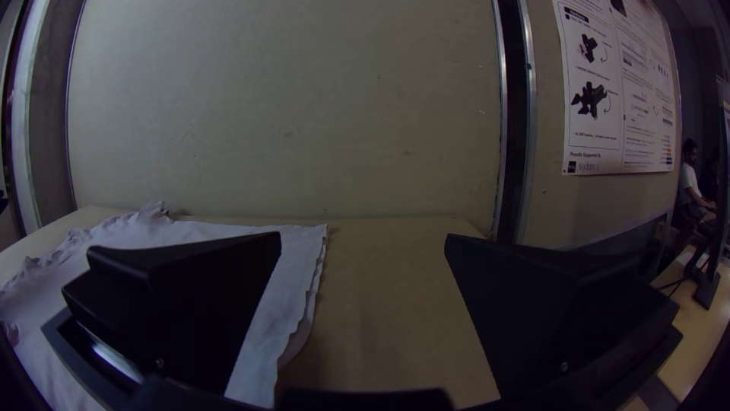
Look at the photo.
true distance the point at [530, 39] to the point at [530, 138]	25.8cm.
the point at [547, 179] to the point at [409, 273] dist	49.4cm.
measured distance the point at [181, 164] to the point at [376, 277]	54.7cm.
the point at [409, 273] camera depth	34.8cm.
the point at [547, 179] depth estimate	57.2cm.
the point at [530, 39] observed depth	49.5cm.
